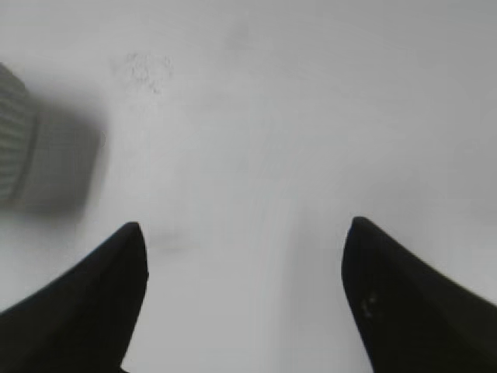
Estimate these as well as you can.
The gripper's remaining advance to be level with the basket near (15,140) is 22.0cm.
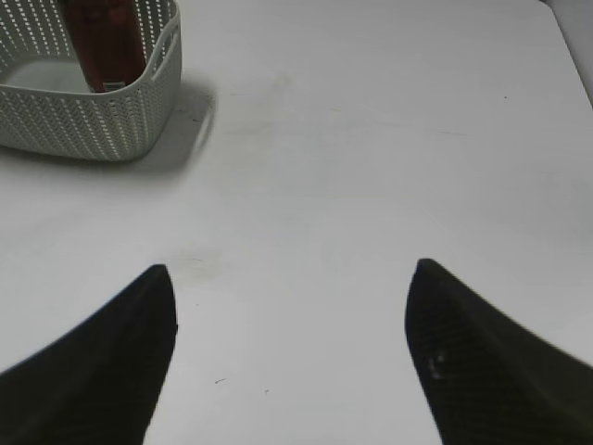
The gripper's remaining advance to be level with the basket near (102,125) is 25.2cm.
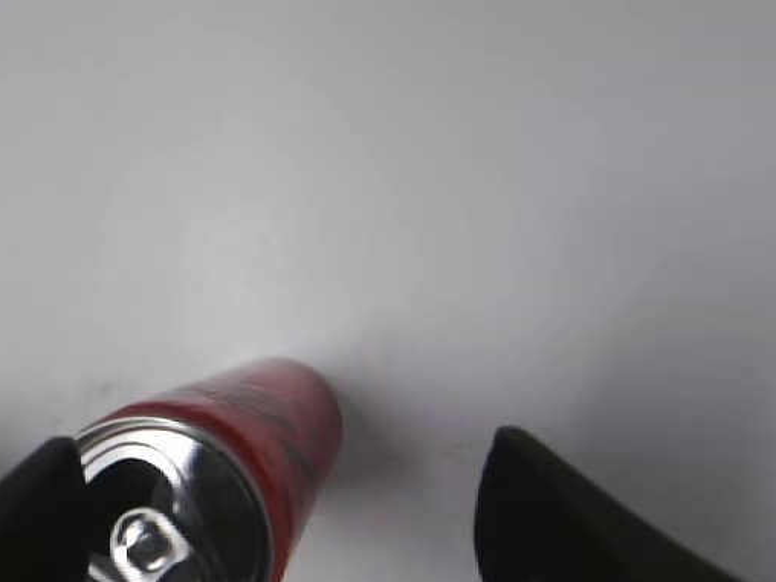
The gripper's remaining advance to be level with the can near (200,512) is 0.6cm.
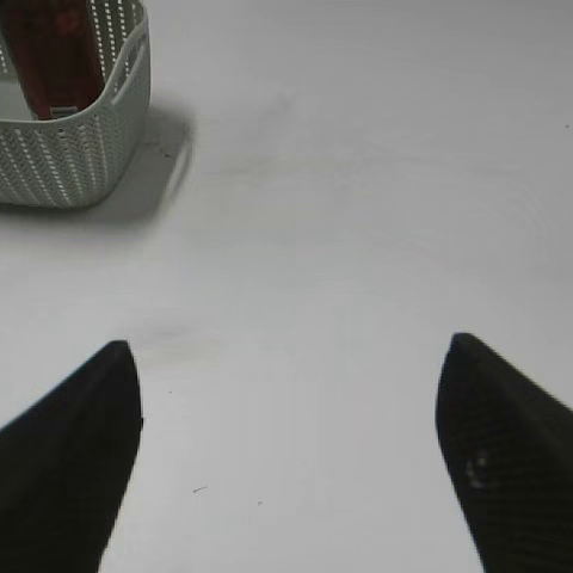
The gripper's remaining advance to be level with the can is 28.1cm.
